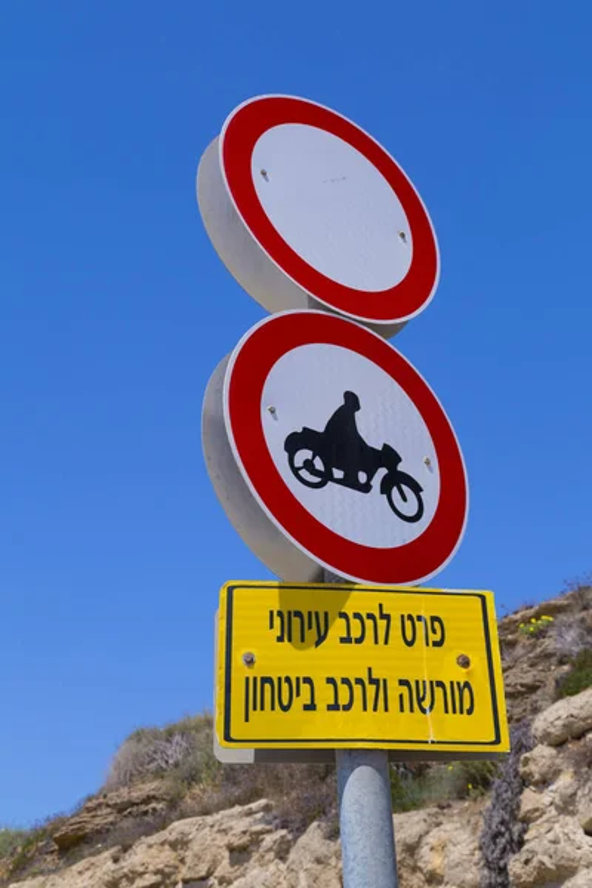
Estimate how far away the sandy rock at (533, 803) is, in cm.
752.0
